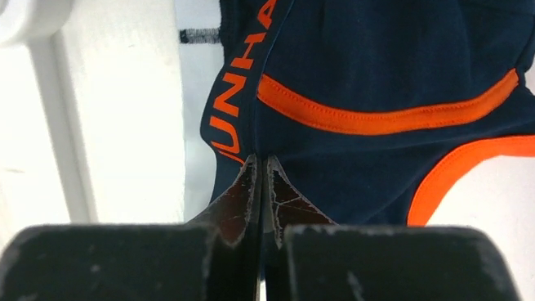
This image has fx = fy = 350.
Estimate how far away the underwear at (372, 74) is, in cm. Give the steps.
Actual span ≈ 15.3 cm
Opposite edges: (219, 74), (524, 74)
Apparent span = 524 - 219 = 305 px
Distance = focal length * actual span / apparent span = 350 * 15.3 / 305 = 17.6 cm
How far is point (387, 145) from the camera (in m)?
0.180
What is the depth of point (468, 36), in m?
0.167
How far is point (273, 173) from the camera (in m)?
0.116
